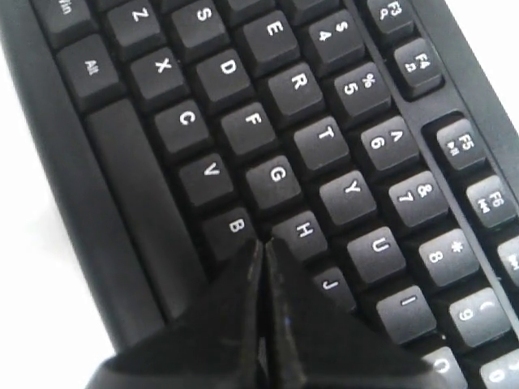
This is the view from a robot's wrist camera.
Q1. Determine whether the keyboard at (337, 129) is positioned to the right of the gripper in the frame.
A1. yes

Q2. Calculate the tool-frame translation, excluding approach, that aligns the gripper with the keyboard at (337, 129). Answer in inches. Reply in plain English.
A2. In the gripper frame, pointing the fingers straight at the keyboard at (337, 129) calls for a shift of 0.9 in to the right and 1.7 in up.

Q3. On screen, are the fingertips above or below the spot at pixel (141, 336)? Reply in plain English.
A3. The fingertips appear above the spot at pixel (141, 336) in the image.

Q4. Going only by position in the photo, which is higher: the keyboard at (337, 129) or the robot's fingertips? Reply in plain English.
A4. The keyboard at (337, 129) is higher in the photo.

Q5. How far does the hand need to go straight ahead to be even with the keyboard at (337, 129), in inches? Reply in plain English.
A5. The approach-axis offset between the TCP and the keyboard at (337, 129) is 0.9 in.

